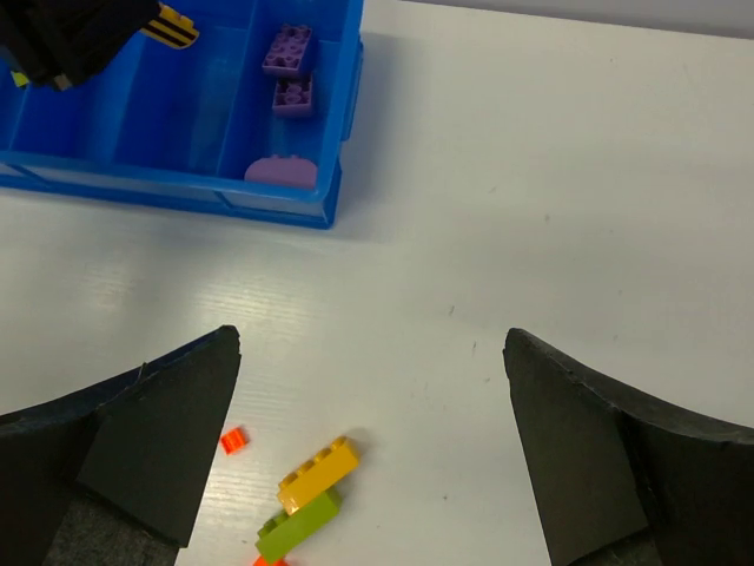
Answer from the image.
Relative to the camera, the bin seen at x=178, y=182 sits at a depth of 32.9cm.
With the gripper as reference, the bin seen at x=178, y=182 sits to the left.
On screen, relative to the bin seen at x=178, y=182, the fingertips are lower.
